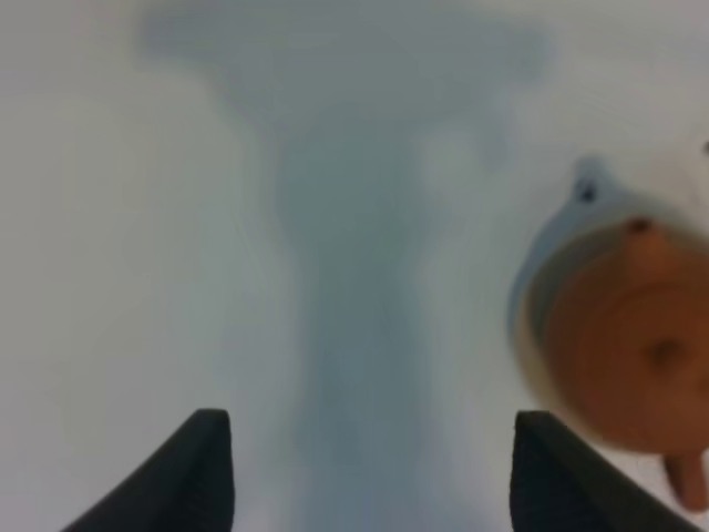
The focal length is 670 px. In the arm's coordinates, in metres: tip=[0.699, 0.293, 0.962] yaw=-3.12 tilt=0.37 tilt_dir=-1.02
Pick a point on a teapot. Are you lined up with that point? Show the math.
Teapot: pixel (632, 355)
Spot straight below the gripper: (447, 293)
Error right in the picture ≈ 0.071 m
Error up in the picture ≈ -0.013 m
Picture right, in the arm's axes = (cos(yaw), sin(yaw)) = (cos(-3.12), sin(-3.12)) = (-1.000, -0.022)
Picture up, in the arm's axes = (-sin(yaw), cos(yaw)) = (0.022, -1.000)
Move = error right * picture right + error up * picture up = 0.071 * (-1.000, -0.022) + (-0.013) * (0.022, -1.000) = (-0.071, 0.011) m
Goal = tip + move = (0.699, 0.293) + (-0.071, 0.011) = (0.628, 0.304) m
Length of the move = sqrt((-0.071)^2 + 0.011^2) = 0.072 m
Lined up (within 0.02 m)? 0.072 >= 0.02, so no
